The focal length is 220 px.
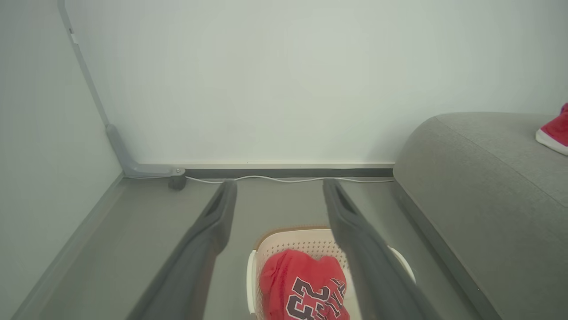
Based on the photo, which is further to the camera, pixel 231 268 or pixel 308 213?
pixel 308 213

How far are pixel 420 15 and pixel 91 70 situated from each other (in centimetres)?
94.7

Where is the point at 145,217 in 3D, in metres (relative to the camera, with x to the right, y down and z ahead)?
(-0.453, 0.159, 0.696)

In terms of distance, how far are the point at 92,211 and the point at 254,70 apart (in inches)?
25.23

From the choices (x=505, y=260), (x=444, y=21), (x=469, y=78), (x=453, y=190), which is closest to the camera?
(x=505, y=260)

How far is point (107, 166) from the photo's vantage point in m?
0.69

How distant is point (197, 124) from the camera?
0.74 meters

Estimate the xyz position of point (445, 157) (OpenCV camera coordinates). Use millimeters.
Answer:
(407, -30, 539)

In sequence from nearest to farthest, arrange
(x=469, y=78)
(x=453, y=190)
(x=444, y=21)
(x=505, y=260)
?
(x=505, y=260) → (x=453, y=190) → (x=444, y=21) → (x=469, y=78)

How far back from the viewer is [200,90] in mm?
669

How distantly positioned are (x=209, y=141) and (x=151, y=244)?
378 millimetres

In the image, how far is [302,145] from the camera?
0.82 meters

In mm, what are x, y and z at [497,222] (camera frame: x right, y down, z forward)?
(414, 104, 403)

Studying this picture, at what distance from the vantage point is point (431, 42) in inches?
24.77

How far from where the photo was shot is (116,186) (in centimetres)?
73.7

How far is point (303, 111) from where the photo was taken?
73.9 cm

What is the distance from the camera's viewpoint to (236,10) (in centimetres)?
55.4

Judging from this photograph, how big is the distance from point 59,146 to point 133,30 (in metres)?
0.35

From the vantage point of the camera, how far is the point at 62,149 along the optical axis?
1.702ft

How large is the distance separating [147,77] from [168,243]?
49.4 centimetres

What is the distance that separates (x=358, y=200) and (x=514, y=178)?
462 mm

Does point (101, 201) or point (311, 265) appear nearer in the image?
point (311, 265)
